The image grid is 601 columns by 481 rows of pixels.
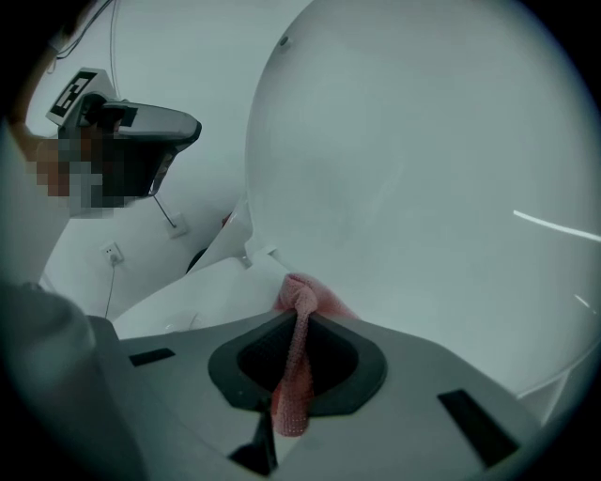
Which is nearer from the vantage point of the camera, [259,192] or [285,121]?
[285,121]

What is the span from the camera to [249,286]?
15.9cm

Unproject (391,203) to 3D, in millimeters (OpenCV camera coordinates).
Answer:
(61, -25, 85)

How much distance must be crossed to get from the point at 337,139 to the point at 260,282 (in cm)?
16.3

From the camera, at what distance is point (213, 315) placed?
13.3 cm

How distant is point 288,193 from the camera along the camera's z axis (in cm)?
15.1

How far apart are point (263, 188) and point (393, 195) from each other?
150 mm

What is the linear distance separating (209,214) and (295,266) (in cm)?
62.3

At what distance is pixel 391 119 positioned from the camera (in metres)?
0.07

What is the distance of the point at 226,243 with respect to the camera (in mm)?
217

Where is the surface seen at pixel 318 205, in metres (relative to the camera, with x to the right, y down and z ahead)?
(0.017, -0.032, 0.127)

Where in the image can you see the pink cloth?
(292, 376)

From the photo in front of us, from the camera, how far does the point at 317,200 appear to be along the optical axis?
0.13 meters

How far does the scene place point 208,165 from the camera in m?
0.53

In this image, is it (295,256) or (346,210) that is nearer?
(346,210)

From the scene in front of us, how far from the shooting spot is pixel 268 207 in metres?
0.18

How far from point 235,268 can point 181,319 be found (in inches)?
3.81

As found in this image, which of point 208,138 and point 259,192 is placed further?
point 208,138
